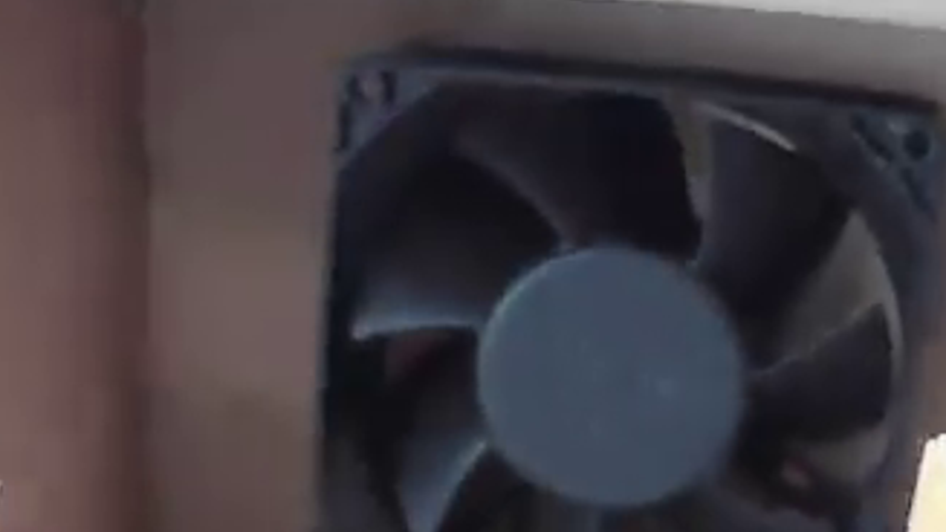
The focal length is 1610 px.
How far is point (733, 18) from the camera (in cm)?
25.4
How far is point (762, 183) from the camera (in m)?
0.24
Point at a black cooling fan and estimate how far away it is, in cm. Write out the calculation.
Location: (626, 348)
Endpoints: (328, 331), (903, 395)
Apparent span = √((903 - 328)² + (395 - 331)²) = 579 px
Physical span ≈ 9.1 cm
Distance from the camera = focal length · physical span / apparent span = 1610 · 9.1 / 579 = 25.3 cm
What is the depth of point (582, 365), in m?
0.24
